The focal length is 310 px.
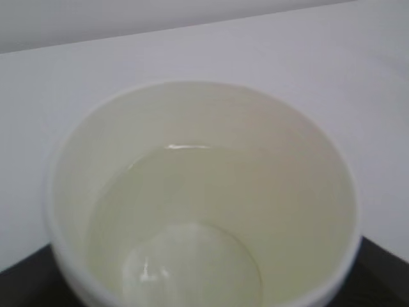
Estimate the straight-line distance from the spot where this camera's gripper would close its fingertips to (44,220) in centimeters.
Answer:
8.1

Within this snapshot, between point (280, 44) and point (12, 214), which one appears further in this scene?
point (280, 44)

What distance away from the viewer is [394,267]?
7.6 cm

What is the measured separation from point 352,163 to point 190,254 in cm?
12.5

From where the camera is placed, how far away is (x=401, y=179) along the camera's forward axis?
19.2cm

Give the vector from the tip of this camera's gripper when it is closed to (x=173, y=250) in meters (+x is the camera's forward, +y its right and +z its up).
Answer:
(0.013, -0.015, -0.014)

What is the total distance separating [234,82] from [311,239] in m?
0.189

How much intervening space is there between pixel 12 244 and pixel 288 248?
11.6 cm

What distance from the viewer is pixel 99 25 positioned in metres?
0.331

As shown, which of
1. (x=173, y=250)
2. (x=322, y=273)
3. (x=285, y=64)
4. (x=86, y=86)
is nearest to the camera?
(x=322, y=273)

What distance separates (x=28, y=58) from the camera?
26.9 centimetres

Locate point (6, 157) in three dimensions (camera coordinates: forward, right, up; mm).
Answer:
(177, -110, -8)

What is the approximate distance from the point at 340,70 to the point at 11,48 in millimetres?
313

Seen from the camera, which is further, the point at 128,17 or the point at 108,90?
the point at 128,17

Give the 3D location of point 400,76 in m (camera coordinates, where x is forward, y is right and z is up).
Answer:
(0.309, 0.192, 0.065)

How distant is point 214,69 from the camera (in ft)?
0.934

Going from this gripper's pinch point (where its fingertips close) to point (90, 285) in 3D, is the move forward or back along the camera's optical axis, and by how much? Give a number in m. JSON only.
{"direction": "back", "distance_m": 0.038}

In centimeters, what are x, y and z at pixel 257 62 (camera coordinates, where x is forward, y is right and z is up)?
(30.5, 5.2, 7.8)

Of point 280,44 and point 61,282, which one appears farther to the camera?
point 280,44

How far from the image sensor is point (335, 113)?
24.5 centimetres

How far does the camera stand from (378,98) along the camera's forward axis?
270 millimetres

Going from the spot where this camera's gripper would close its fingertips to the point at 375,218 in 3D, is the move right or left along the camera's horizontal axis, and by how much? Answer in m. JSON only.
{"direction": "right", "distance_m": 0.087}

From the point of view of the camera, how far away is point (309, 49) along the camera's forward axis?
0.341 m

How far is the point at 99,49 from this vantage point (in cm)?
29.6

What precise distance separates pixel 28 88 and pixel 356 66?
0.970ft

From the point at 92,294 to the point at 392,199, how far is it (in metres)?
0.165

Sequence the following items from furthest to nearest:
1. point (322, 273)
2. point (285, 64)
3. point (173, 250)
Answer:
point (285, 64) > point (173, 250) > point (322, 273)
